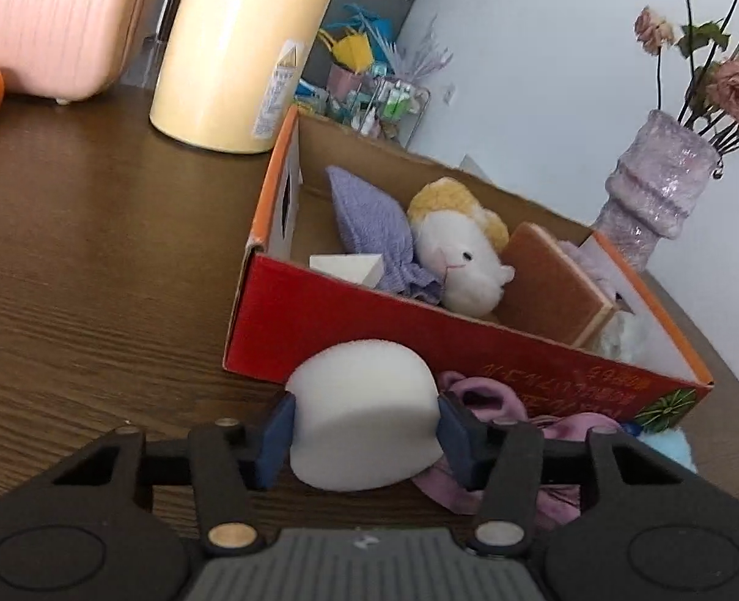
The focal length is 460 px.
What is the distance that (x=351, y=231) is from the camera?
0.302m

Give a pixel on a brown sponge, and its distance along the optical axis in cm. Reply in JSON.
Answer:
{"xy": [549, 290], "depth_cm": 31.3}

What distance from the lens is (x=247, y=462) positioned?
94 mm

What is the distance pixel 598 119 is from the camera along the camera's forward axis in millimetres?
969

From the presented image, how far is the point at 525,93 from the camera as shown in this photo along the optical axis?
127.3 cm

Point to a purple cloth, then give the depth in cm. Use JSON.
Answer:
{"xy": [371, 229], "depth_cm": 30.2}

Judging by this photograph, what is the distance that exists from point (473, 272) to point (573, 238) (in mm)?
217

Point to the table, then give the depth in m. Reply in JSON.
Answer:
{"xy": [35, 278], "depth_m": 0.196}

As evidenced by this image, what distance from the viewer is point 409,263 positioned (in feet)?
0.973

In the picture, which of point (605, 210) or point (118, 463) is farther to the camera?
point (605, 210)

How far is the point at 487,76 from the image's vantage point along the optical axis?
1503 mm

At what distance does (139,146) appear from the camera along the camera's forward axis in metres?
0.347

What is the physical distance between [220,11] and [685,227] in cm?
79.7

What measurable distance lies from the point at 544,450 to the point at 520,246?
264mm

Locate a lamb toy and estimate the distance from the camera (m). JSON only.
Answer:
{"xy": [463, 253], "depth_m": 0.290}

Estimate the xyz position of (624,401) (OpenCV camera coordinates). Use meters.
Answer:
(0.158, 0.063, 0.248)

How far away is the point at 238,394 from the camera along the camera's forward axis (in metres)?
0.203

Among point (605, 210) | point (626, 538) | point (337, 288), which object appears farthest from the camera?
point (605, 210)

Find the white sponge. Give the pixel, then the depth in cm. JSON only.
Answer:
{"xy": [365, 419], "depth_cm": 13.6}

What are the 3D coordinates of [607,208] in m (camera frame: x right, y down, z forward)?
(0.345, -0.132, 0.589)

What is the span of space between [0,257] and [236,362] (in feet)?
0.502

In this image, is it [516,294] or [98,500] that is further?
[516,294]
